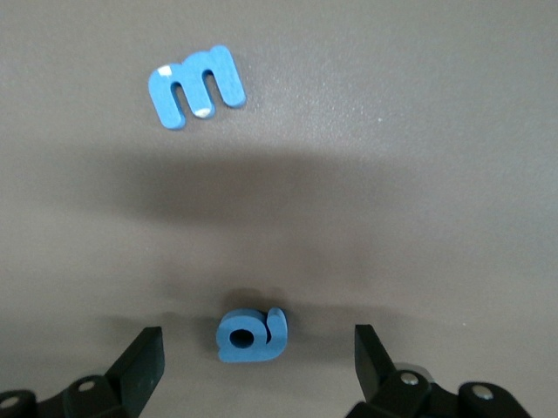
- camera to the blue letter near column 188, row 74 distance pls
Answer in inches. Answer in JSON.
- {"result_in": 5.2}
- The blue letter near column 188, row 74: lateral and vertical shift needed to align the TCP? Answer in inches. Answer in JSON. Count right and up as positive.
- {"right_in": -1.0, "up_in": 4.6}
